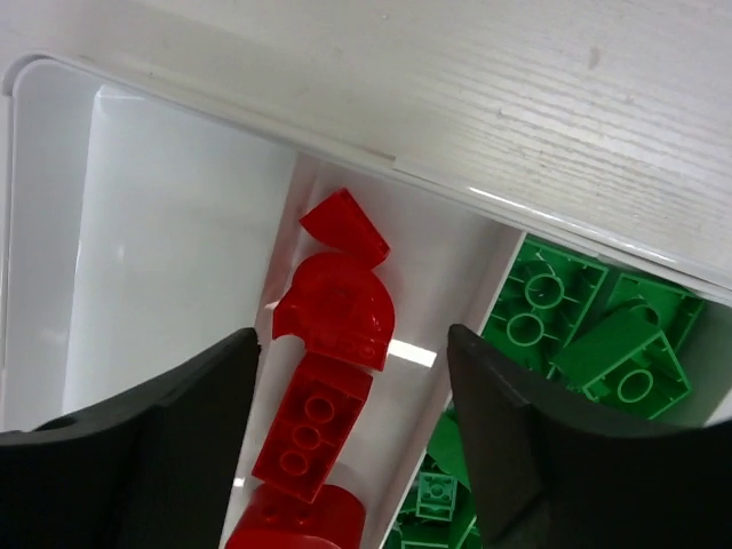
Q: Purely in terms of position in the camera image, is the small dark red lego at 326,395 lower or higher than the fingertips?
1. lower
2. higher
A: 1. lower
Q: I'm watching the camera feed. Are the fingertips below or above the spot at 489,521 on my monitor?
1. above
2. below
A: 1. above
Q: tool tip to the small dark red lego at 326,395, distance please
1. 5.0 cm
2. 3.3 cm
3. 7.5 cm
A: 1. 5.0 cm
